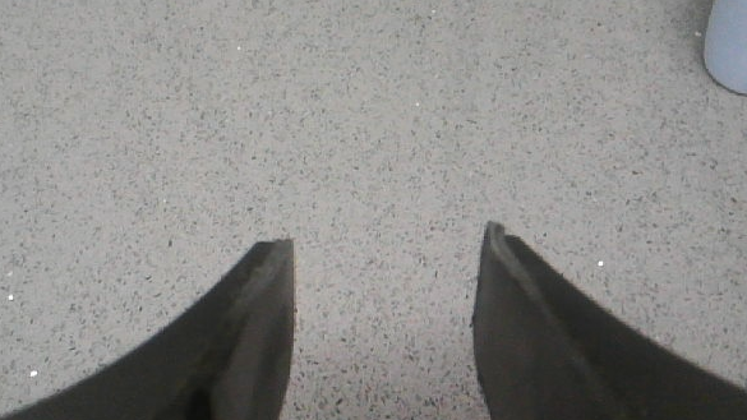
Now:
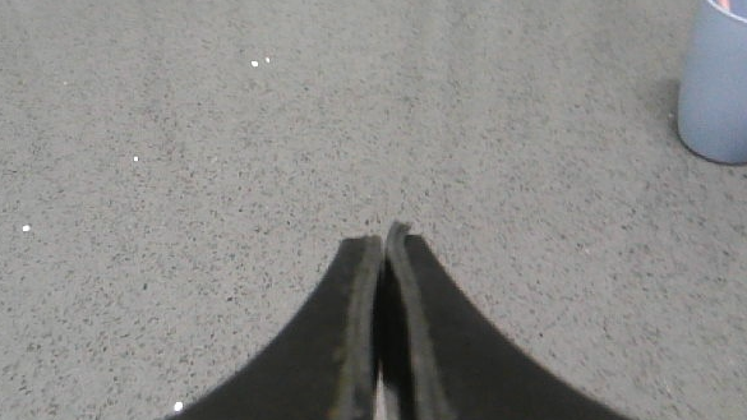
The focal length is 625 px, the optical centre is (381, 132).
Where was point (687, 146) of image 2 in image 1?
[710, 74]
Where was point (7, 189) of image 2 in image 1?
[23, 135]
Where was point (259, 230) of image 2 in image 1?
[274, 180]
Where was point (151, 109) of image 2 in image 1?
[153, 35]
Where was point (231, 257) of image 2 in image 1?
[249, 210]
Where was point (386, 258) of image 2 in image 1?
on the gripper
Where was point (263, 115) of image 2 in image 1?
[269, 41]
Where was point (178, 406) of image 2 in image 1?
hidden
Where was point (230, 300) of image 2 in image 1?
hidden
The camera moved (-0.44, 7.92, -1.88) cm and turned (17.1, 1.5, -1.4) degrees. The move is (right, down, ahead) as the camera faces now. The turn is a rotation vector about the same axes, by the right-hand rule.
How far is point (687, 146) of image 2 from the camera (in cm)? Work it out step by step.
In image 1: (710, 74)
Lens distortion: small
Corrected for the turn = (710, 74) rotated by (-17.1, -1.5, 1.4) degrees = (694, 270)
Shift in y = 270 - 146 = 124 px
Pixels from centre = 270 - 132 = 138 px
Depth = (focal length * move down - pixels from centre * move ahead) / shift = (625 * 7.92 - 138 * (-1.88)) / 124 = (4950 - (-259.44)) / 124 = 5209.44 / 124 = 42.0 cm
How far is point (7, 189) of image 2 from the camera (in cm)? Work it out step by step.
In image 1: (23, 135)
Lens distortion: small
Corrected for the turn = (23, 135) rotated by (-17.1, -1.5, 1.4) degrees = (-19, 319)
Shift in y = 319 - 189 = 130 px
Pixels from centre = 319 - 132 = 187 px
Depth = (focal length * move down - pixels from centre * move ahead) / shift = (625 * 7.92 - 187 * (-1.88)) / 130 = (4950 - (-351.56)) / 130 = 5301.56 / 130 = 40.8 cm
